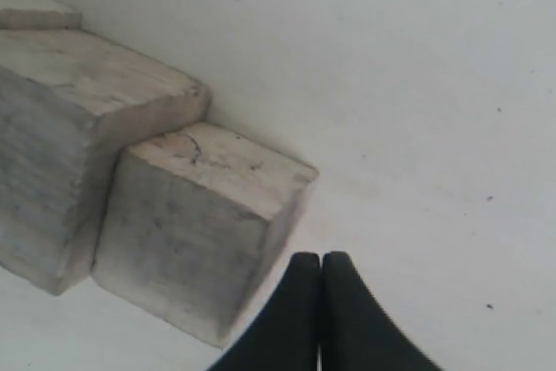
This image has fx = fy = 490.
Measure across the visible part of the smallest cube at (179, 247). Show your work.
Actual span: about 5.1 cm
Endpoints: (148, 311), (236, 134)
Span in the image = sqrt((236 - 148)^2 + (311 - 134)^2) = 198 px
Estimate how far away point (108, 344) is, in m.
0.184
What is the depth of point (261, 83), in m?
0.137
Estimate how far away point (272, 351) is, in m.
0.076
